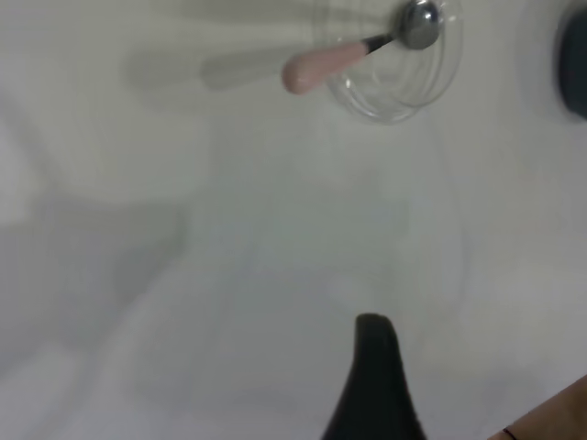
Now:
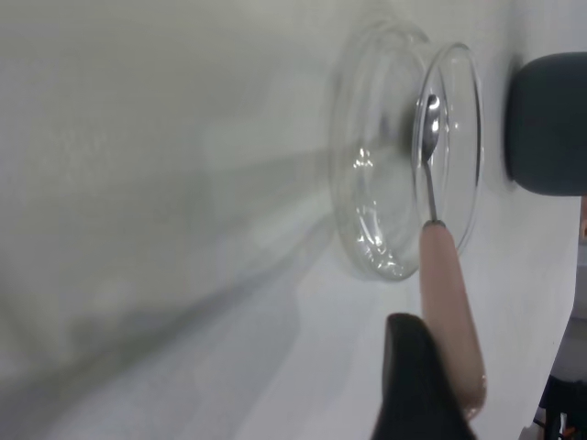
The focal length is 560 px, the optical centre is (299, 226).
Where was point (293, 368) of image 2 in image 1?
[279, 156]
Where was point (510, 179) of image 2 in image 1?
[569, 110]
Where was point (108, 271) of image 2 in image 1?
[150, 42]
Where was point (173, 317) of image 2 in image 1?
[188, 83]
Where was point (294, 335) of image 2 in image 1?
[282, 136]
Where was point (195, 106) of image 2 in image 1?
out of view
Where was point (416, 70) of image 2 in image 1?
out of view
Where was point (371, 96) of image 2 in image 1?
out of view
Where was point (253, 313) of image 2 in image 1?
[247, 106]
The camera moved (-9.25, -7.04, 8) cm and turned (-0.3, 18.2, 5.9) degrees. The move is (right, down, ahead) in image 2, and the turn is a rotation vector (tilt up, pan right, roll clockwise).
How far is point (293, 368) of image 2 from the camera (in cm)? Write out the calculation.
Same point in image 1: (279, 156)
Lens distortion: small
Without the rotation = (279, 156) rotated by (0.3, -18.2, -5.9) degrees = (85, 160)
Disparity in x = 85 − 293 = -208 px
Pixels from centre = 85 − 299 = -214 px
Depth = (focal length × move right − pixels from centre × move ahead) ÷ disparity = (560 × (-9.25) − (-214) × 8) ÷ (-208) = (-5180 − (-1712)) ÷ (-208) = -3468 ÷ (-208) = 16.7 cm
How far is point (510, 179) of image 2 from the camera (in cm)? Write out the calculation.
Same point in image 1: (569, 110)
Lens distortion: small
Without the rotation = (569, 110) rotated by (0.3, -18.2, -5.9) degrees = (362, 101)
Disparity in x = 362 − 510 = -148 px
Pixels from centre = 362 − 299 = 63 px
Depth = (focal length × move right − pixels from centre × move ahead) ÷ disparity = (560 × (-9.25) − 63 × 8) ÷ (-148) = (-5180 − 504) ÷ (-148) = -5684 ÷ (-148) = 38.4 cm
